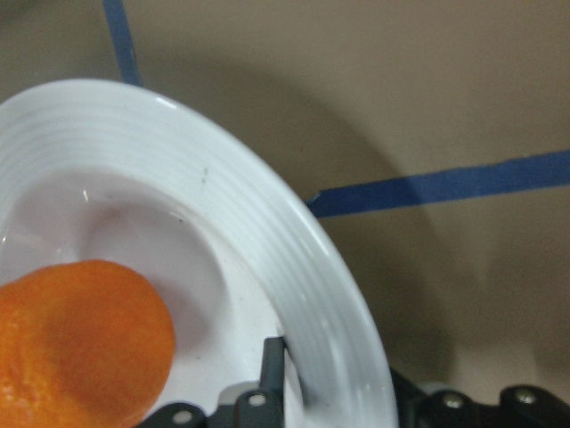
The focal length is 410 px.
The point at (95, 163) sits 145 millimeters from the camera.
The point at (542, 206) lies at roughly 124 millimeters from the camera.
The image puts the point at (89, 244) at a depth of 184 millimeters.
